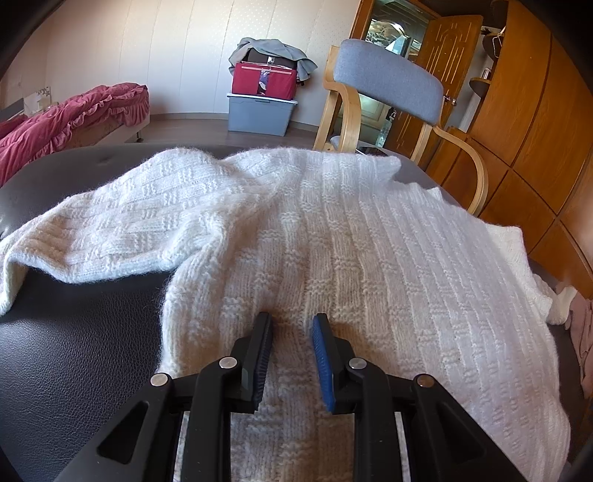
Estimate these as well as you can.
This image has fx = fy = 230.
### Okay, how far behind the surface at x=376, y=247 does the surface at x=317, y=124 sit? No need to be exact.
1925 mm, approximately.

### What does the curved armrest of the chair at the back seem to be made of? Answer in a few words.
Light-coloured wood

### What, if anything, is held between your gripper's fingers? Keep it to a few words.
Nothing

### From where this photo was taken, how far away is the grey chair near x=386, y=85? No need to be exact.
589 mm or so.

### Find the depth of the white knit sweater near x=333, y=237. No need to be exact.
I'd say 164 mm.

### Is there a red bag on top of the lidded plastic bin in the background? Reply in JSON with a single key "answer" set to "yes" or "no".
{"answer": "yes"}

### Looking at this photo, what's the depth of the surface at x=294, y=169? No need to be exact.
203 mm from the camera.

